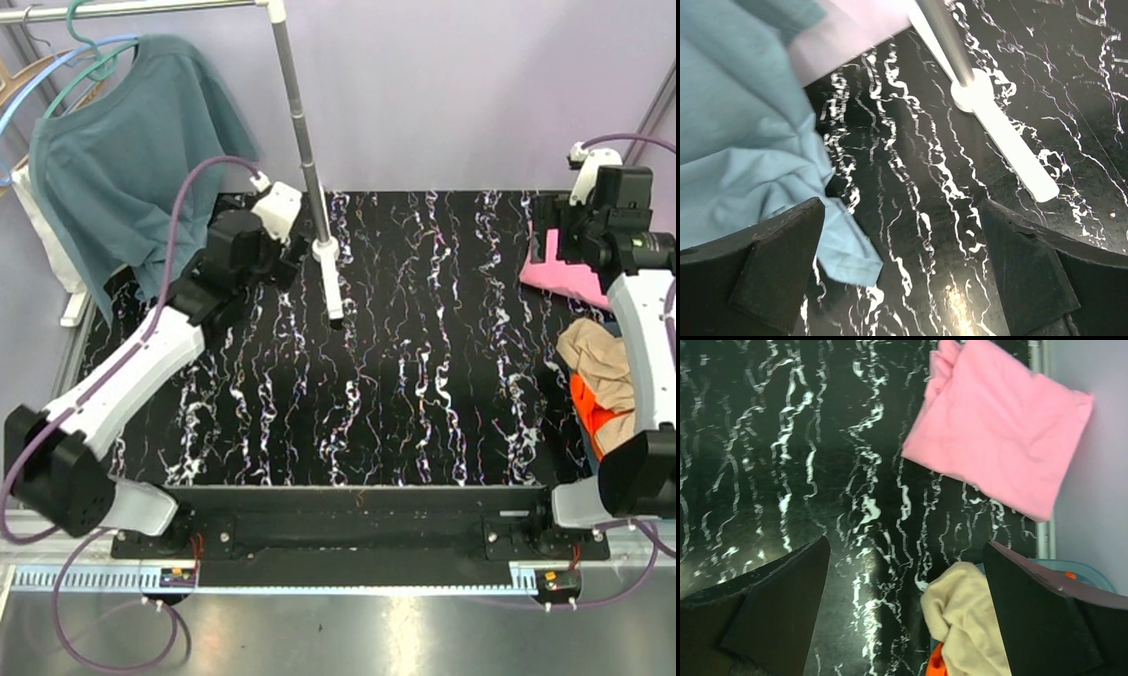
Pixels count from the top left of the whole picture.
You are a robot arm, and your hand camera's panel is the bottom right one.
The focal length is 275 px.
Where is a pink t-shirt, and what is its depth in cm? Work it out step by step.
Position in the image: (999, 445)
Edges: (925, 389), (1072, 458)
Size in the image = √((1072 - 925)² + (458 - 389)²) = 162 px
Physical size ≈ 23.8 cm
Distance = focal length × physical size / size in the image = 275 × 23.8 / 162 = 40.4 cm
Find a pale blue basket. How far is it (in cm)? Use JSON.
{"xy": [1086, 569], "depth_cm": 34.7}
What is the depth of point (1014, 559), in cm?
11.0
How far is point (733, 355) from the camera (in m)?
0.407
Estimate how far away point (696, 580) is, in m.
0.384
